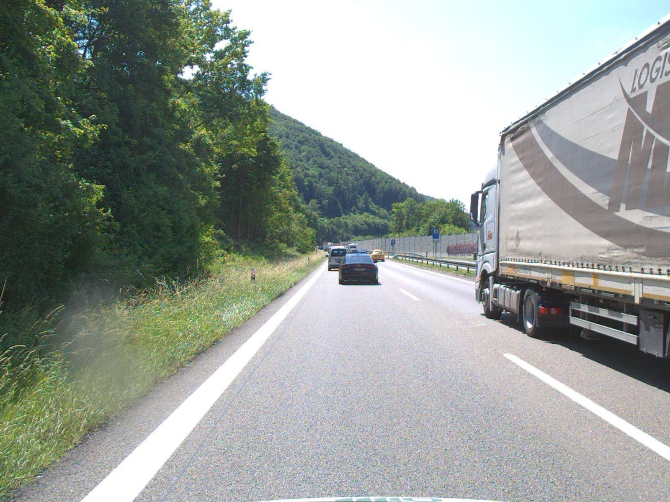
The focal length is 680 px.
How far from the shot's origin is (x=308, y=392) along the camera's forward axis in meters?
7.41

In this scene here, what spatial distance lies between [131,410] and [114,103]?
19699 millimetres

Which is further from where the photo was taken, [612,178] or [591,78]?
[591,78]

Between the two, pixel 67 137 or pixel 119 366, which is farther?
pixel 67 137

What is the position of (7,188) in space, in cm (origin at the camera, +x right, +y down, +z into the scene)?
(-527, -95, 1103)

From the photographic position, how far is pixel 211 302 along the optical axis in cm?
1470

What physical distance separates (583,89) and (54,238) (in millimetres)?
10122

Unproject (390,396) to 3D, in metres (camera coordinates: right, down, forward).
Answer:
(0.59, 1.50, 7.30)

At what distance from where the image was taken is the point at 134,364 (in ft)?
24.5

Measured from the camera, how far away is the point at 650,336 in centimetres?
806

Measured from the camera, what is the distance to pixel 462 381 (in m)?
8.03

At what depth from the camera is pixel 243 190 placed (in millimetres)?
76918

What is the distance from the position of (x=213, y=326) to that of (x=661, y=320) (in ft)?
23.1

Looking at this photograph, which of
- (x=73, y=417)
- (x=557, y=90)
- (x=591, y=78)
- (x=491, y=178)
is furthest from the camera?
(x=491, y=178)

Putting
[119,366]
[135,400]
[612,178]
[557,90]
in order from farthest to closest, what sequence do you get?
[557,90], [612,178], [119,366], [135,400]

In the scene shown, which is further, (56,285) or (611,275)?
(56,285)

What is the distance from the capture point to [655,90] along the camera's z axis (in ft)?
25.1

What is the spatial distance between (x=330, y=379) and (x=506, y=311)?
24.0 feet

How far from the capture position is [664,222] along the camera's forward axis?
743cm

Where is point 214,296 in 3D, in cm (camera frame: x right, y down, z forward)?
(-301, 108, 1693)

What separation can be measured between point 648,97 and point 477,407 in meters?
4.10

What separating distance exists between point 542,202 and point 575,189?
1.59 m

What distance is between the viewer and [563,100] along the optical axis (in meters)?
10.7
